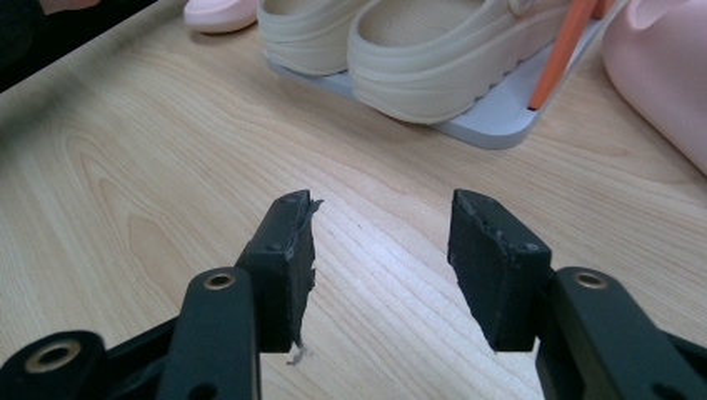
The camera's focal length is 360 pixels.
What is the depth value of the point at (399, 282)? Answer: 0.190 metres.
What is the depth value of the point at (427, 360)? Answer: 0.166 metres.
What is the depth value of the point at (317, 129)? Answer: 0.271 metres.
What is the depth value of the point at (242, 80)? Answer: 0.328 metres.
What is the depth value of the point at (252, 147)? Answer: 0.274 metres.
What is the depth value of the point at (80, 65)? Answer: 0.415 metres.
